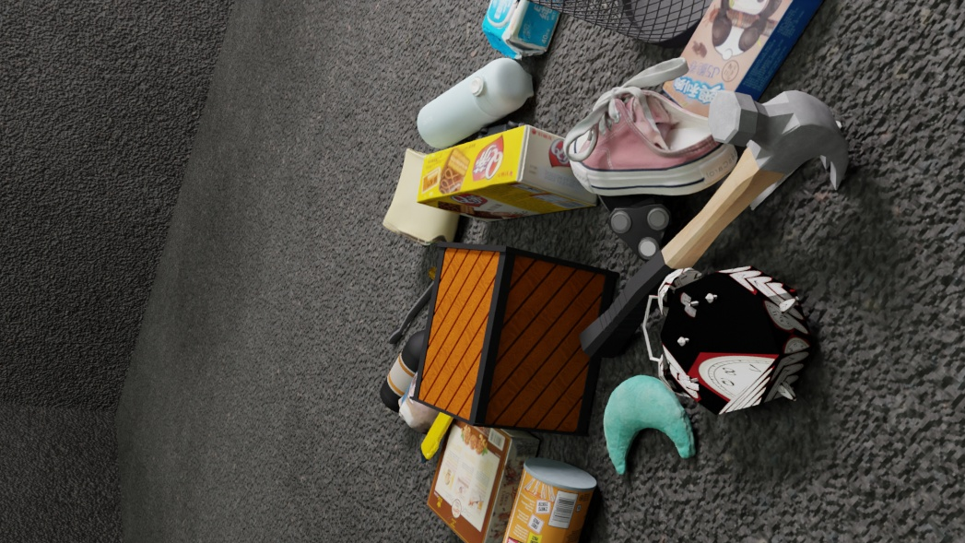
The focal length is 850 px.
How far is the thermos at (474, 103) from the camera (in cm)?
110.2
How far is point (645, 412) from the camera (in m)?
0.77
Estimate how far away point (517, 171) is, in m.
0.94
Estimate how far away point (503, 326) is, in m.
0.82
